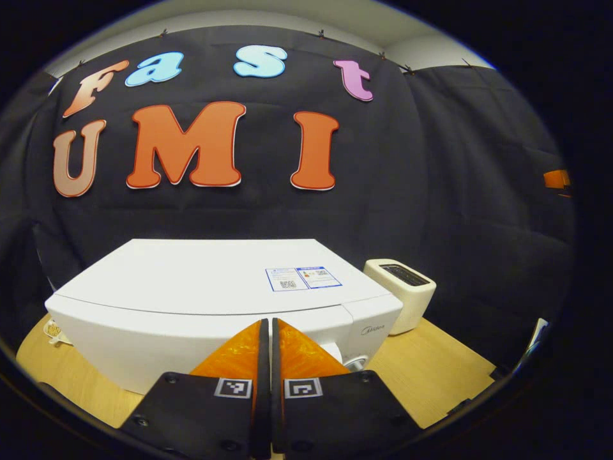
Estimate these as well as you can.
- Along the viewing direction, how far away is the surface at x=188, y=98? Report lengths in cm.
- 42.6 centimetres
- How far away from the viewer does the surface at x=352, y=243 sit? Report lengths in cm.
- 76.0 centimetres
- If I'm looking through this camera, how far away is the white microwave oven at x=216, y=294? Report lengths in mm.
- 179 millimetres
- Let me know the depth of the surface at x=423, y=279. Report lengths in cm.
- 45.9 centimetres
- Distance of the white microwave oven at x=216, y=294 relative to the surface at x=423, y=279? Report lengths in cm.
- 49.1 centimetres
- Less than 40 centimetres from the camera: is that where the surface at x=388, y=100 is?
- No
